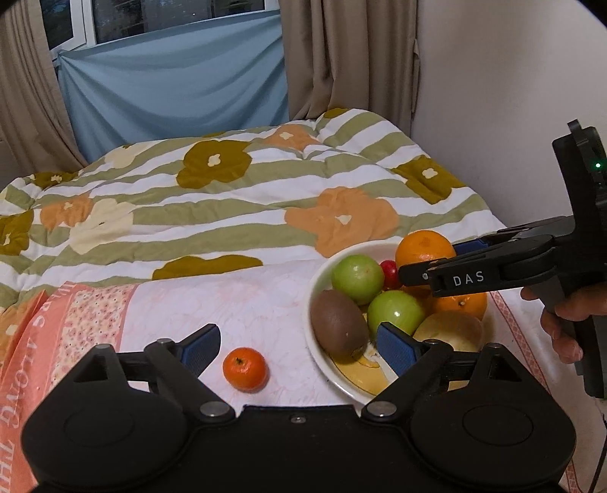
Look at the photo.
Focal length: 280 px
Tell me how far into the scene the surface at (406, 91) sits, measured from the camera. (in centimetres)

108.9 cm.

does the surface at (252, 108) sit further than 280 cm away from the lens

Nope.

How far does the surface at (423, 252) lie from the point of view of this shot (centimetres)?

22.6 cm.

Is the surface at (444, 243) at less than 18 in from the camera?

Yep.

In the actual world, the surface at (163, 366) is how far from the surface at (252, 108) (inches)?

56.3 in.

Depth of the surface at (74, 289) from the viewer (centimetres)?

32.4 cm.

